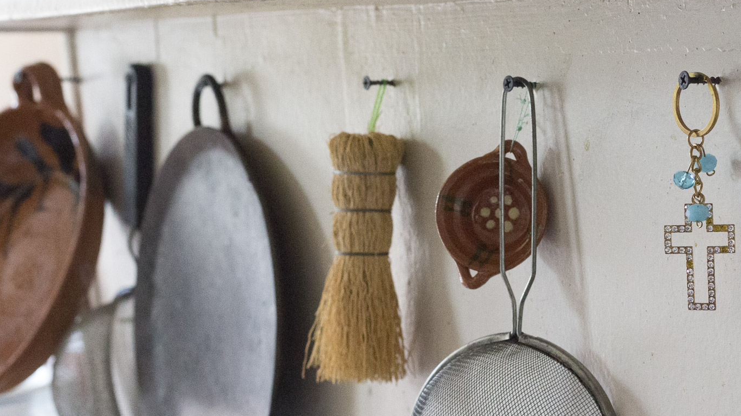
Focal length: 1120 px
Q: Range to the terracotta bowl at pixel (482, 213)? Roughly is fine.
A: 23 inches.
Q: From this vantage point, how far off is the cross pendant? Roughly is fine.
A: 20 inches.
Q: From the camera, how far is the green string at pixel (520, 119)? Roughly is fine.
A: 23 inches.
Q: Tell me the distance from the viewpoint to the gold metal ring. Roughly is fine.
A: 20 inches.
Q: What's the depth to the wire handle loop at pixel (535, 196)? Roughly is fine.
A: 22 inches.
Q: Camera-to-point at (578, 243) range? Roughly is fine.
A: 22 inches.
